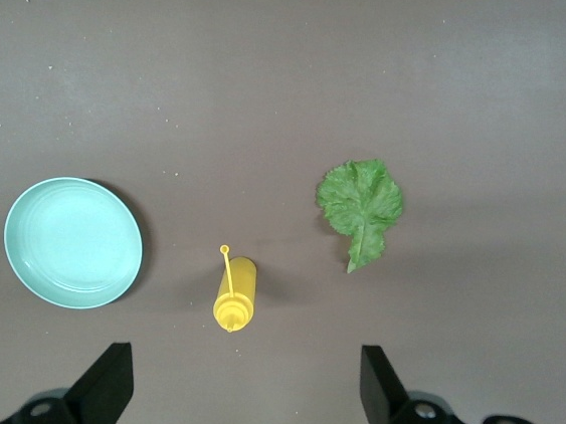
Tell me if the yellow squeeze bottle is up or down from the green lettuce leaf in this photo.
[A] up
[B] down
B
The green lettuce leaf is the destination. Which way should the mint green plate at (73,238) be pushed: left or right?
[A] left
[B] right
B
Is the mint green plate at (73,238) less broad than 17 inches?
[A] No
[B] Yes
B
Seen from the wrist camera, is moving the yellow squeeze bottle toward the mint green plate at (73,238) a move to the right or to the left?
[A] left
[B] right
A
